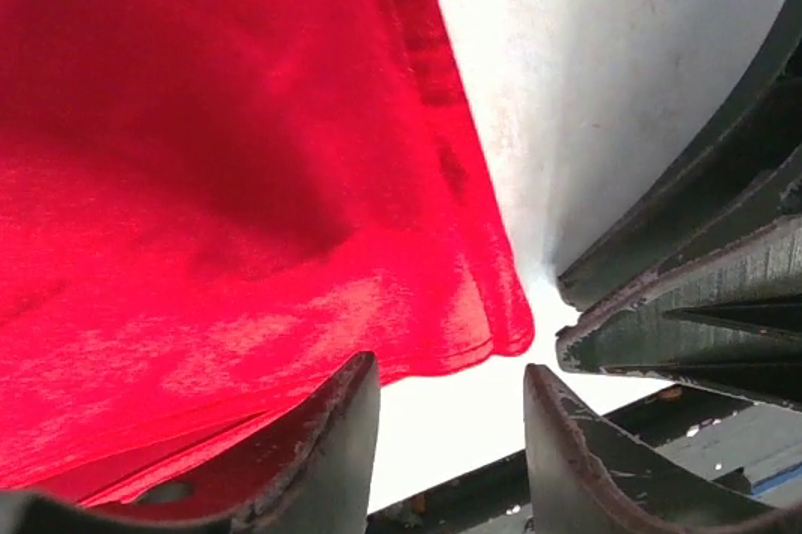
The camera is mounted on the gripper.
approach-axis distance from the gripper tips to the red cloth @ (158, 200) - 0.03m
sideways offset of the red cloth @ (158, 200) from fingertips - 0.07m to the left
